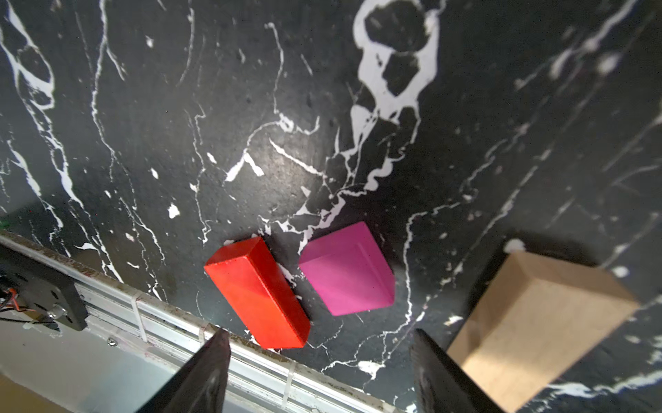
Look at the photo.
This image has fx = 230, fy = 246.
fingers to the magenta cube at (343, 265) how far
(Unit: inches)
roughly 1.3 inches
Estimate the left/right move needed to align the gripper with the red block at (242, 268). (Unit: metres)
0.037 metres to the left
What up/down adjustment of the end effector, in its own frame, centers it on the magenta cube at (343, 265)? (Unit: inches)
1.2 inches up
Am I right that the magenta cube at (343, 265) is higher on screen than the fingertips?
yes
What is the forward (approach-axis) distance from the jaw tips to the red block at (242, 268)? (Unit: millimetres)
roughly 21 millimetres
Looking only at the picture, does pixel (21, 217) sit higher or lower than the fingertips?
higher
